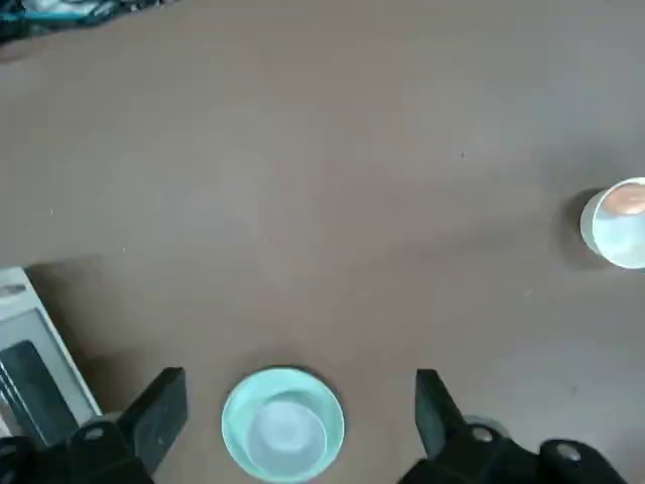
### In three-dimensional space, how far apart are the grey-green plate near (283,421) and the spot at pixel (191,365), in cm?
They're about 16.6 cm apart.

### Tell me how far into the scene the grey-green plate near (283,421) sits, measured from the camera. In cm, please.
Looks like 59.5 cm.

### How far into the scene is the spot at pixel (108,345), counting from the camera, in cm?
The depth is 60.3 cm.

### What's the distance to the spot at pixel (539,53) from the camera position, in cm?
Around 53.7 cm.

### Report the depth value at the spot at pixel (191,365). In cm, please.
Maybe 60.4 cm.

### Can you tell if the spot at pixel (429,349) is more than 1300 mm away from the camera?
No.

